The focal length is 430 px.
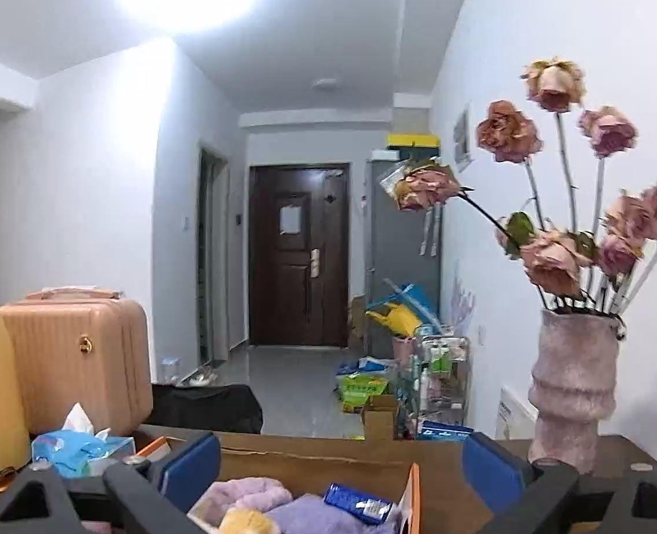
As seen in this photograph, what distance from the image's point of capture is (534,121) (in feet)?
3.954

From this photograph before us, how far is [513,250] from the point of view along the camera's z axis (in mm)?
507

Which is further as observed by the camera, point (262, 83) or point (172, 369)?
point (262, 83)

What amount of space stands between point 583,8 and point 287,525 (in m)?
1.193

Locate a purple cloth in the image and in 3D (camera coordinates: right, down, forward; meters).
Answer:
(337, 523), at (0.007, 0.251, 0.372)

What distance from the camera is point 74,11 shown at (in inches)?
83.27

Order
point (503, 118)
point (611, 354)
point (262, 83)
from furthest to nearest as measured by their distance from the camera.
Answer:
1. point (262, 83)
2. point (611, 354)
3. point (503, 118)

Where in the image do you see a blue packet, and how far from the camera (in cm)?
[360,500], 40.0 cm

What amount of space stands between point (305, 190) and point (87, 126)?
262.8 centimetres

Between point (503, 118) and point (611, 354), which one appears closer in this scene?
point (503, 118)

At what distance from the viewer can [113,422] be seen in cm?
57.9

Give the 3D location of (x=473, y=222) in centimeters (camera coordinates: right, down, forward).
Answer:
(73.1, -24.2, 211.0)

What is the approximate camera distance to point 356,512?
0.389 meters

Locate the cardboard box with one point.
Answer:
(409,503)

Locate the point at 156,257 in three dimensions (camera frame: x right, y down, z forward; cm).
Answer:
(-120.0, -9.8, 286.8)

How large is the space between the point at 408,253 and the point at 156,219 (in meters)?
1.809

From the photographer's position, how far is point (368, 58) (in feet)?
10.814

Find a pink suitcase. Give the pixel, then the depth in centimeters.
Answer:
(81, 358), 57.4 centimeters

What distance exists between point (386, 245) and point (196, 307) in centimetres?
171.9

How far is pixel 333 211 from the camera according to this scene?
4.891 meters

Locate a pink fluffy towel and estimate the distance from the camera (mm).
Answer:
[247,494], 419 mm

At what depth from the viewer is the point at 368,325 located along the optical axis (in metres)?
3.225

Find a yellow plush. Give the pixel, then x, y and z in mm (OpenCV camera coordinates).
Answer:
(247,532), at (-75, 231, 325)
